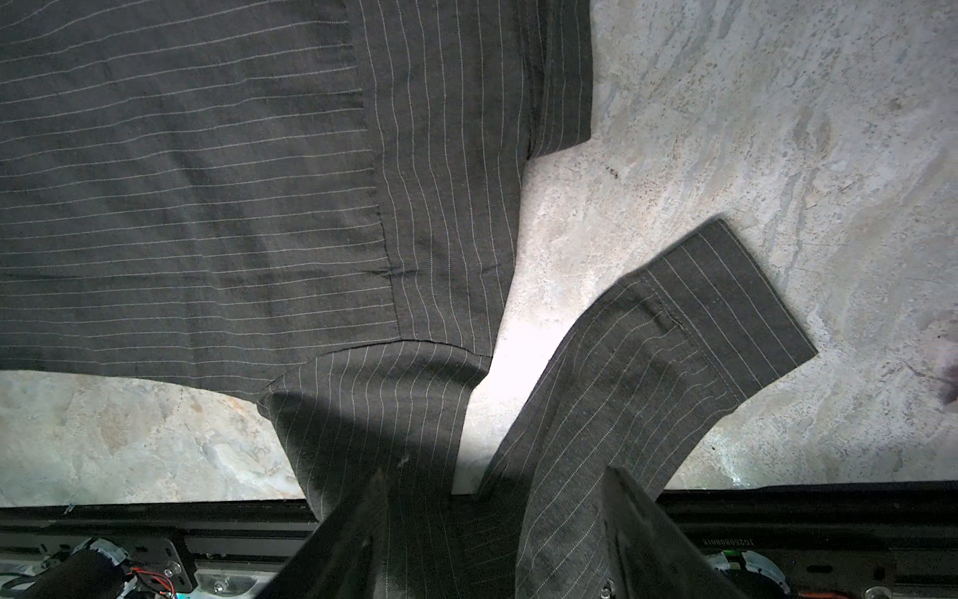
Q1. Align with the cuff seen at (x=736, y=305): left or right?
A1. Right

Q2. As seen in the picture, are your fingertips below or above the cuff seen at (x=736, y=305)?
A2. Below

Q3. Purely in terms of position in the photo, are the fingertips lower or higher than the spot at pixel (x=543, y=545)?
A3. Higher

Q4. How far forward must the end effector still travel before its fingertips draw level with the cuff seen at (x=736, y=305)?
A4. About 0.118 metres

